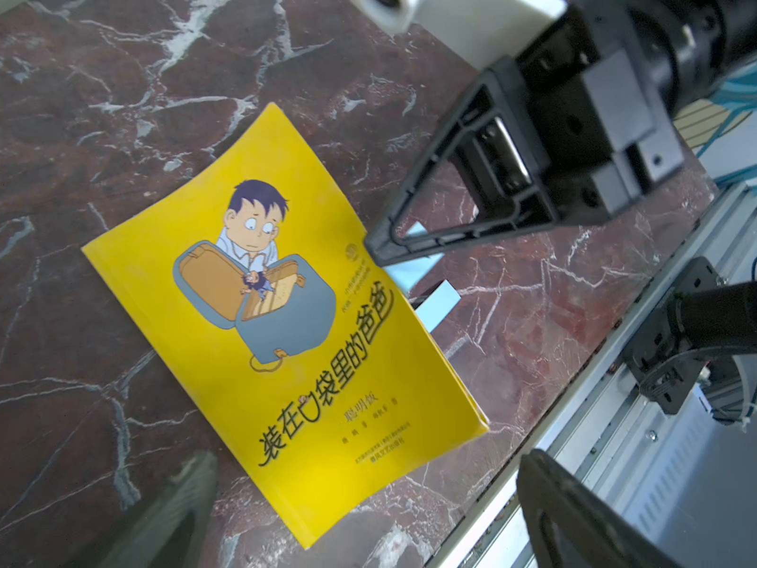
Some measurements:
Lining my fingers up with the light blue sticky note at pixel (440, 305) takes a sideways move of 6 cm to the right.
The forward offset of the light blue sticky note at pixel (440, 305) from the gripper's fingertips along the approach axis is 16 cm.
